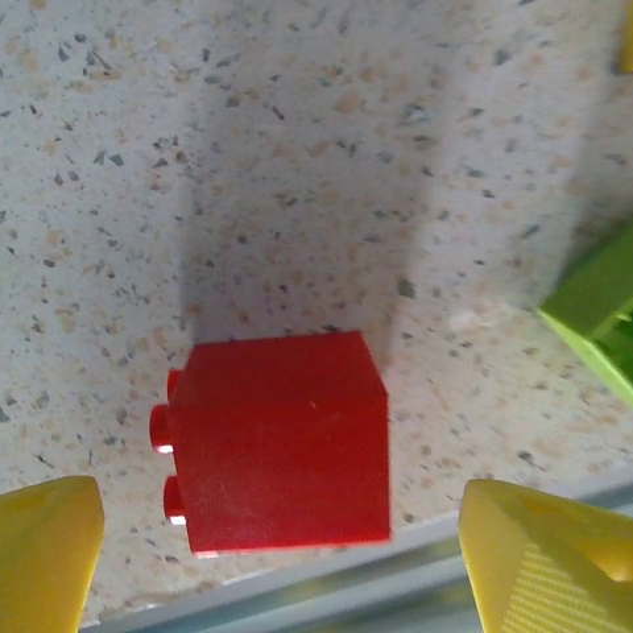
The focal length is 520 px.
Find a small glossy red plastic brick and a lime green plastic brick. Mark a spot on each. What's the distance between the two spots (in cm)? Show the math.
Small glossy red plastic brick: pixel (280, 442), depth: about 9.0 cm
Lime green plastic brick: pixel (629, 311), depth: about 9.0 cm
Gap across the image: about 6.6 cm
Depth gap = 9.0 - 9.0 = 0.0 cm
Straight-line distance = sqrt(gap across the image^2 + depth gap^2) = sqrt(6.6^2 + 0.0^2) = 6.6 cm
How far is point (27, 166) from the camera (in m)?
0.10
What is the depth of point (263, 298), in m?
0.11
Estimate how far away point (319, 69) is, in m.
0.10
